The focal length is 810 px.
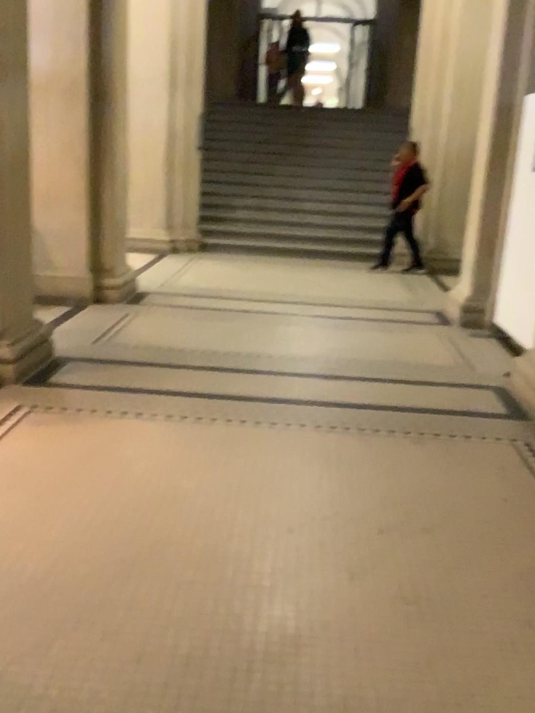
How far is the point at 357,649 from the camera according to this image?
2.41 metres

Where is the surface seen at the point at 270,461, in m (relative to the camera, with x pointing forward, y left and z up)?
(3.86, -0.01, -0.50)

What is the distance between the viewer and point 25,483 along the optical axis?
11.2 ft

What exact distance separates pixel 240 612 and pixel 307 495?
967 millimetres

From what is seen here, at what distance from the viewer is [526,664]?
93.1 inches

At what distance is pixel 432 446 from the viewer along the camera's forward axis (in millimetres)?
4212

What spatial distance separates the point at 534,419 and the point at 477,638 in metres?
2.43

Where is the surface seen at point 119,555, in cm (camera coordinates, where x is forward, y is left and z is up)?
(287, 52, -70)

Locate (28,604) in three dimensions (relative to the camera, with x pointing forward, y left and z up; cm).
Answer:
(254, 74, -77)

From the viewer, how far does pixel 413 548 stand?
3.05 m

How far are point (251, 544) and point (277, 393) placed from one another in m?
1.82

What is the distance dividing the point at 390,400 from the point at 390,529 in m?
1.69

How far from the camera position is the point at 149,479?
3544mm

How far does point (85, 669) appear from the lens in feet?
7.40

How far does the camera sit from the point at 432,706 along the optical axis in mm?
2170

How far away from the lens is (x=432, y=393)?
497 centimetres
